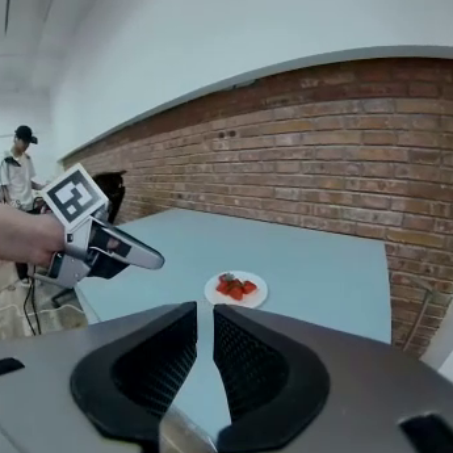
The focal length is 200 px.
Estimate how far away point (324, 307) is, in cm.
35.9
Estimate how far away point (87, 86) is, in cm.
167.6
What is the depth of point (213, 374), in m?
0.254
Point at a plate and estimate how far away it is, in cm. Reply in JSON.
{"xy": [221, 296], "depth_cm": 43.4}
